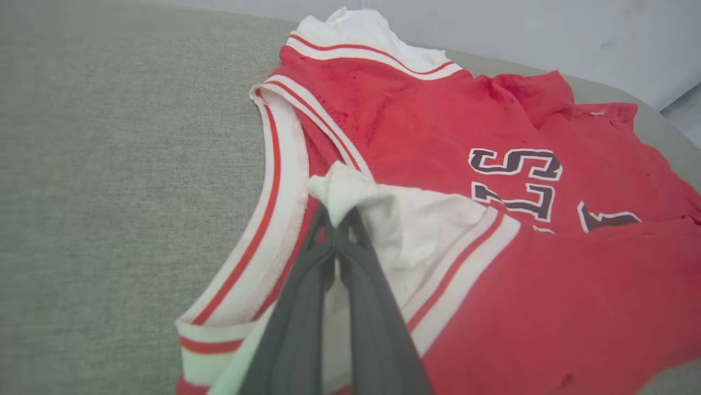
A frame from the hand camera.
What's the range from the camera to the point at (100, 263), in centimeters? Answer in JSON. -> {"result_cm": 10.3}
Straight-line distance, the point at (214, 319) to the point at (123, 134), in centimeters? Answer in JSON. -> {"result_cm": 11.1}
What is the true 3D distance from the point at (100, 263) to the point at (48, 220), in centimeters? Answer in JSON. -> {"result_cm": 3.3}
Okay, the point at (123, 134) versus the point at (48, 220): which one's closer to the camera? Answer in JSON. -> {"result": "point at (48, 220)"}
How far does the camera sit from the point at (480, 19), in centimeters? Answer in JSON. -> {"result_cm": 49.0}
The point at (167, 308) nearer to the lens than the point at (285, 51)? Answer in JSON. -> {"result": true}
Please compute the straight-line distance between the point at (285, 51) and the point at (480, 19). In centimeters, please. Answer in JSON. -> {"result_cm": 45.8}
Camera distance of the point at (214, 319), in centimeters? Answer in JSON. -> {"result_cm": 10.2}
